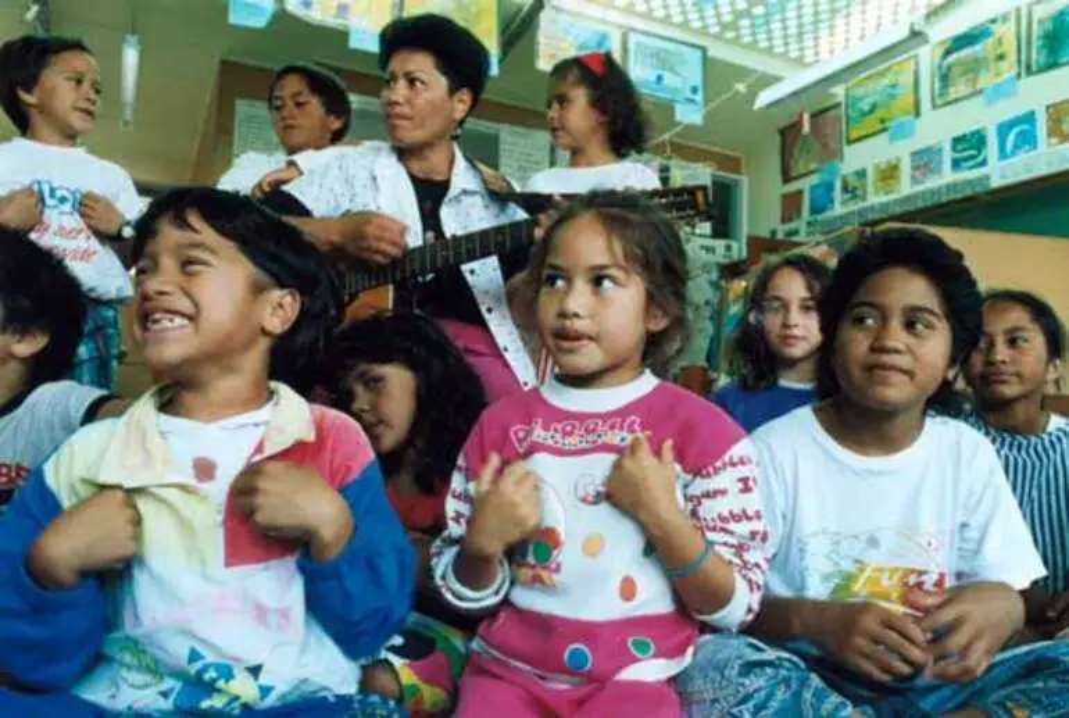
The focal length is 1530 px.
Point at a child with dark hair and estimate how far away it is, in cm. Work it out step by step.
Location: (415, 474)
Edge pixels: (399, 313), (429, 713)
Apparent span = sqrt((429 - 399)^2 + (713 - 313)^2) = 401 px
Real span: about 57.7 cm
Distance from the camera = focal length * real span / apparent span = 1530 * 57.7 / 401 = 220.2 cm
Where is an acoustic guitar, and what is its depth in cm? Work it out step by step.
Location: (485, 243)
Edge pixels: (343, 288), (707, 188)
Apparent span = sqrt((707 - 343)^2 + (288 - 188)^2) = 377 px
Real span: about 59.0 cm
Distance from the camera = focal length * real span / apparent span = 1530 * 59.0 / 377 = 239.4 cm
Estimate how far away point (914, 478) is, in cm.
188.1
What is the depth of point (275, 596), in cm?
166.4
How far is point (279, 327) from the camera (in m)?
1.78
